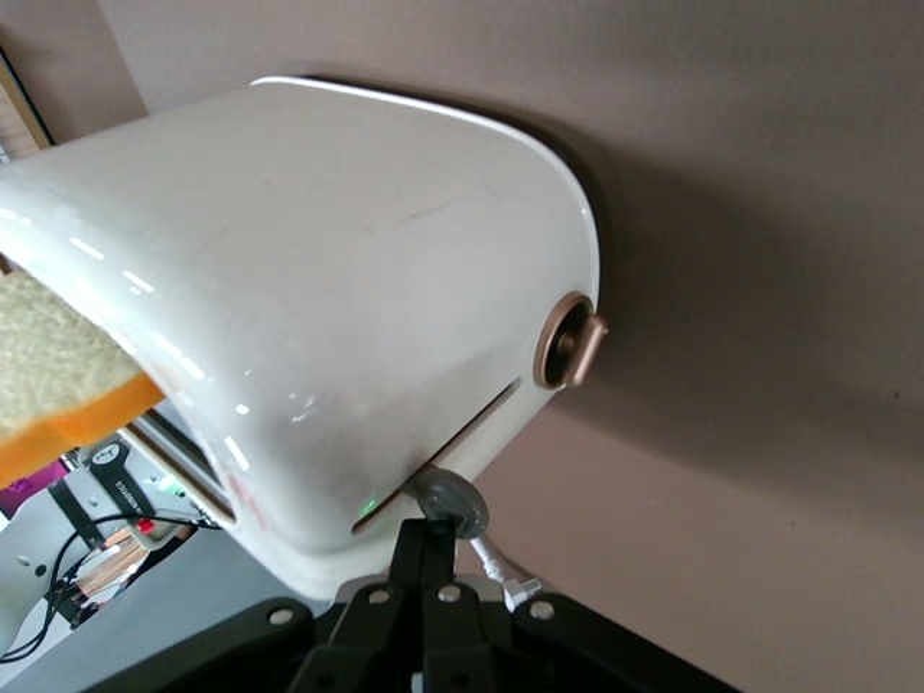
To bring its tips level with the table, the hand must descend 138 millimeters.
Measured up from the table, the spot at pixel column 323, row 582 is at 161 millimeters.
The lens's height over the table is 198 millimeters.
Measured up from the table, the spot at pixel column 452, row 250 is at 82 millimeters.
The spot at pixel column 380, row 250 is 102 millimeters above the table.
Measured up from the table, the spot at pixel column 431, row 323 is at 104 millimeters.
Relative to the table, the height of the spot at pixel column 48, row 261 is 162 millimeters.
